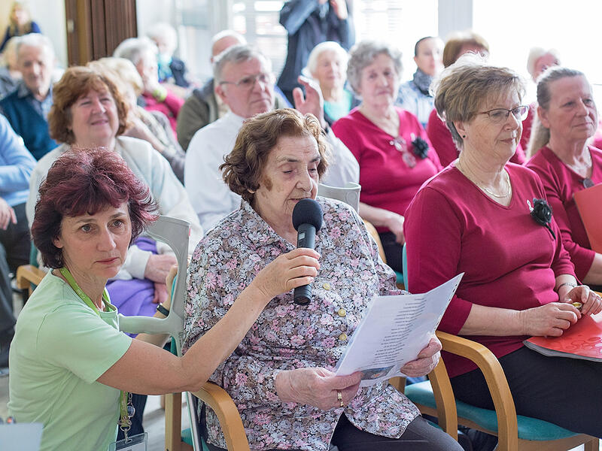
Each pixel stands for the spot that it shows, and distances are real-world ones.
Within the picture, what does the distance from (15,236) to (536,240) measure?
244 cm

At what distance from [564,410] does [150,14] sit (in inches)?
273

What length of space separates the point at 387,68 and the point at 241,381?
2.24 metres

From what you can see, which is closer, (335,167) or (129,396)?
(129,396)

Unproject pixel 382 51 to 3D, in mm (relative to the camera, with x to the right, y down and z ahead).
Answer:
(400, -853, 3491)

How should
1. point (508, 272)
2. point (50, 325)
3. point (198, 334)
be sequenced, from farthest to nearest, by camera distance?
point (508, 272) > point (198, 334) > point (50, 325)

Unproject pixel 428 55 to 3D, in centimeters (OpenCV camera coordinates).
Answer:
(87, -115, 484)

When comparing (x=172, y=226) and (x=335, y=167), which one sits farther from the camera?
(x=335, y=167)

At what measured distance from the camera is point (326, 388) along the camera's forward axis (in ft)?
4.87

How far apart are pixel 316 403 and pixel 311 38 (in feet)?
13.9

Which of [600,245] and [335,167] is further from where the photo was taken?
[335,167]

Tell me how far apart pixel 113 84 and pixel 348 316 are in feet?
5.29

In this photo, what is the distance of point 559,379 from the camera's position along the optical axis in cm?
188

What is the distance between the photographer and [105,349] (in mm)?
1353

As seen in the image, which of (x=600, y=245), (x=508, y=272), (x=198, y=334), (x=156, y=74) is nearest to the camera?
(x=198, y=334)

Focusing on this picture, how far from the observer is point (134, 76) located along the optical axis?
4.48 m

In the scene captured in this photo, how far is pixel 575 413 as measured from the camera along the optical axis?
1.83m

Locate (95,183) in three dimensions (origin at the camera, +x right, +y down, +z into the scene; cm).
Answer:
(-42, -9, 144)

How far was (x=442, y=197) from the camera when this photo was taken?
6.40ft

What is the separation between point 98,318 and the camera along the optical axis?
1405mm

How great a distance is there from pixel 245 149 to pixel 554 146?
4.25 feet

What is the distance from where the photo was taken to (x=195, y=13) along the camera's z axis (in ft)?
25.7

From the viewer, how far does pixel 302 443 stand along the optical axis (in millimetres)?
1594
